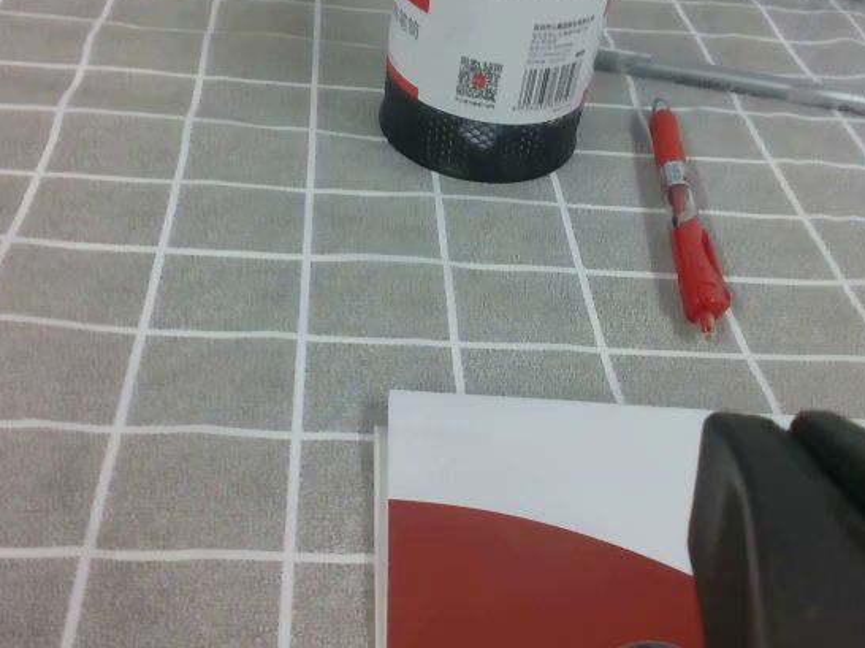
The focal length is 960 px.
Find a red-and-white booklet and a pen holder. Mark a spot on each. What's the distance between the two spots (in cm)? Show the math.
Red-and-white booklet: pixel (545, 523), depth ≈ 25.2 cm
Pen holder: pixel (501, 30), depth ≈ 33.5 cm
Offset across the image ≈ 15.1 cm
Depth offset = 33.5 - 25.2 = 8.3 cm
Distance = √(offset across the image² + depth offset²) = √(15.1² + 8.3²) = 17.2 cm
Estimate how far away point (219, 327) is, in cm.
30.0
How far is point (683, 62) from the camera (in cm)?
45.7
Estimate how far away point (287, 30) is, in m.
0.452
